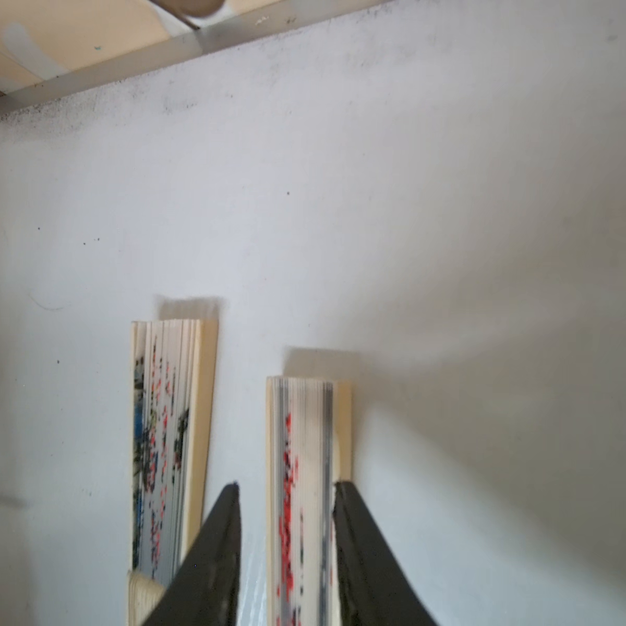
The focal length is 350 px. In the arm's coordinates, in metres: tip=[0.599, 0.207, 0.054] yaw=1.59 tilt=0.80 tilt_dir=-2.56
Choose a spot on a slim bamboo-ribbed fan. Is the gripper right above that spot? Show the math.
Slim bamboo-ribbed fan: at (308, 460)
Going straight down, the gripper lands at: (326, 480)
Offset right in the picture ≈ -0.007 m
Offset up in the picture ≈ 0.006 m
Picture right, in the arm's axes = (cos(yaw), sin(yaw)) = (cos(1.59), sin(1.59)) = (-0.019, 1.000)
Picture up, in the arm's axes = (-sin(yaw), cos(yaw)) = (-1.000, -0.019)
Move = offset right × picture right + offset up × picture up = -0.007 × (-0.019, 1.000) + 0.006 × (-1.000, -0.019) = (-0.006, -0.007) m
Target = tip + move = (0.599, 0.207) + (-0.006, -0.007) = (0.593, 0.200) m
Distance to move = √((-0.006)² + (-0.007)²) = 0.009 m
Lined up (within 0.02 m)? 0.009 < 0.02, so yes
